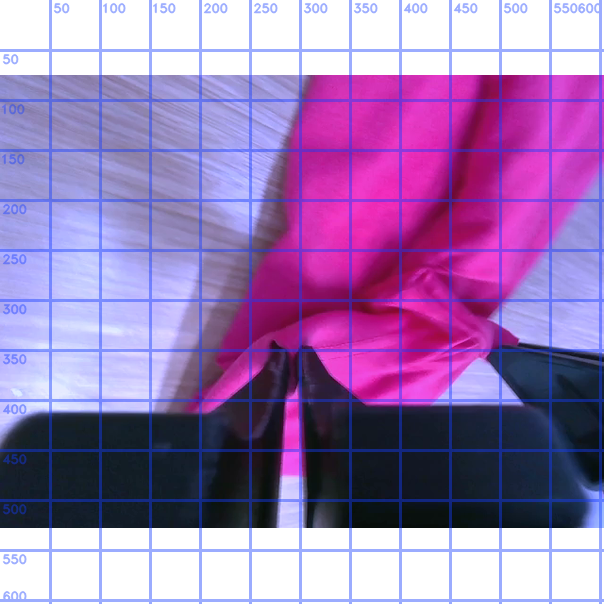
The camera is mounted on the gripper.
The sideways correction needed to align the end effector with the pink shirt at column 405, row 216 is 2 in to the right.
